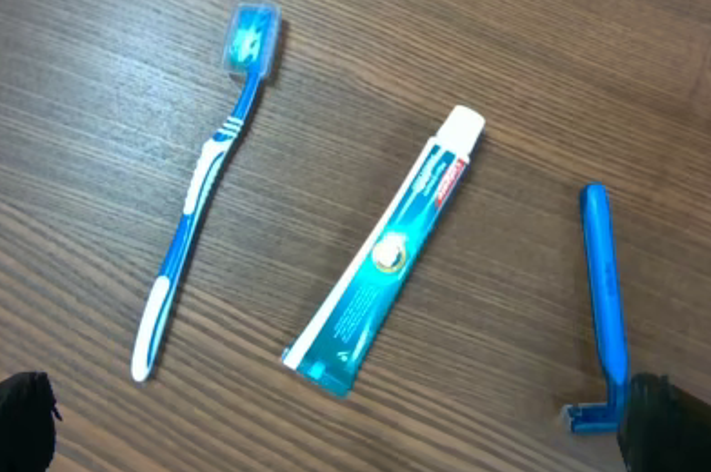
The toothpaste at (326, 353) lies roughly 17.9 cm from the fingertips.
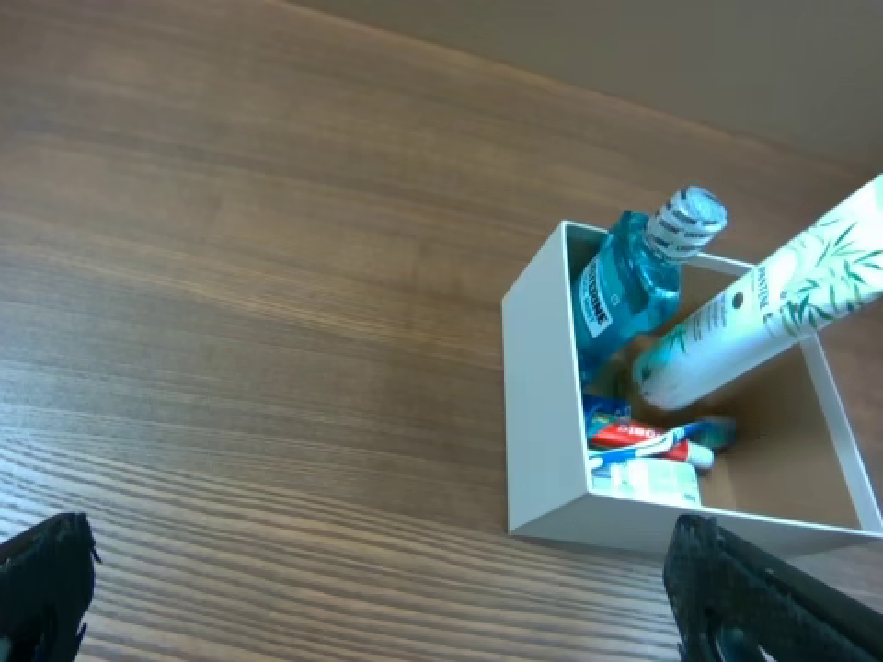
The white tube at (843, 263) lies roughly 31.0 cm from the fingertips.
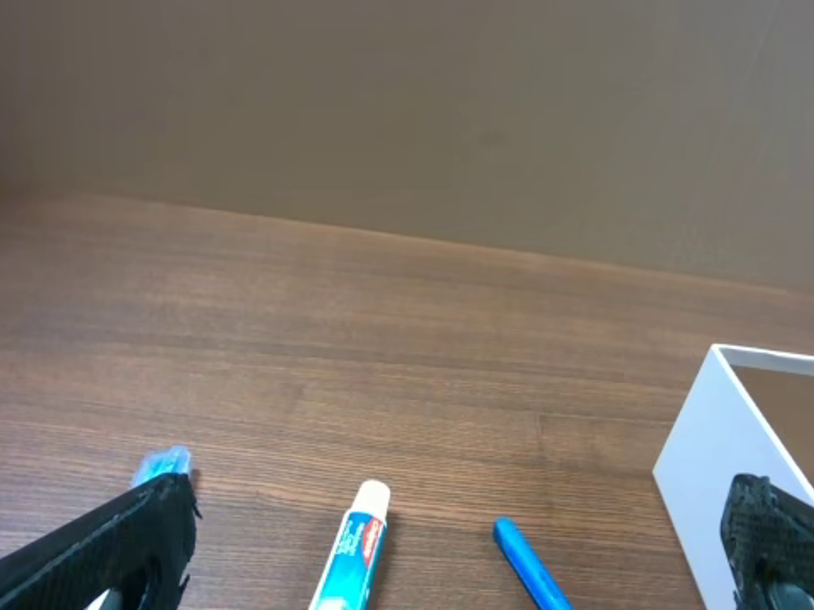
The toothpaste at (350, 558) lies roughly 17.9 cm from the fingertips.
